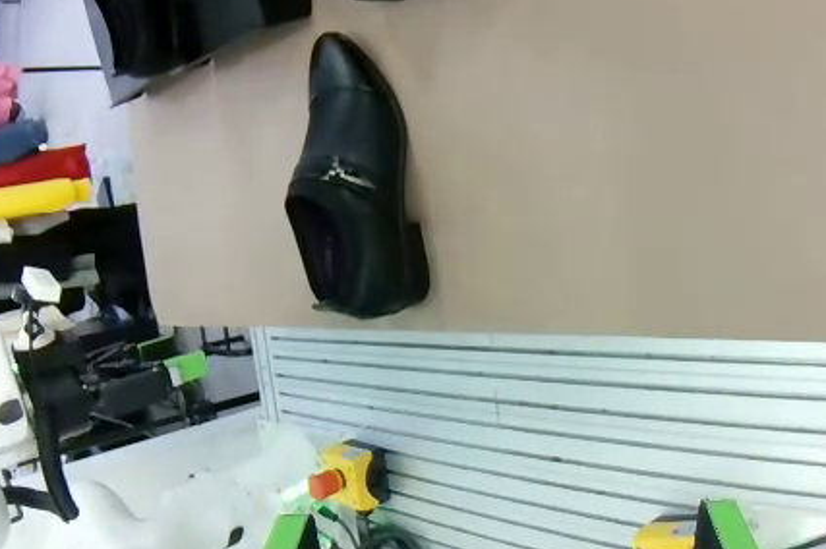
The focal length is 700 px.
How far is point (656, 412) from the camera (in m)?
0.663
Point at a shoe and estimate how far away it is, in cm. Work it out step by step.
Location: (366, 261)
Edge pixels: (290, 184), (405, 166)
Size in the image = √((405 − 290)² + (184 − 166)²) = 116 px
Real size ≈ 10.1 cm
Distance from the camera = focal length × real size / size in the image = 700 × 10.1 / 116 = 60.9 cm
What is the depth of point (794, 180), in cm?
41.0
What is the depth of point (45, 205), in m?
1.664
